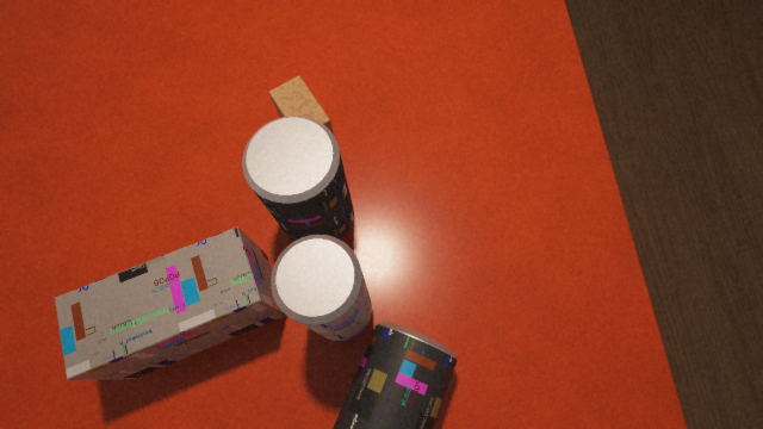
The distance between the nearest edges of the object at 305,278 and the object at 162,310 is 2.0 cm.
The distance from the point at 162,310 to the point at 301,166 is 13.8 cm.
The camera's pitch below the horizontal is 70 degrees.
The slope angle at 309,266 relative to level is 0 degrees.
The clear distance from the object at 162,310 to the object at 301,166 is 2.4 cm.
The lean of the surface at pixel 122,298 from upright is 90 degrees.
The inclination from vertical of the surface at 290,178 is 90 degrees.
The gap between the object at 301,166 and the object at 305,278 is 2.8 cm.
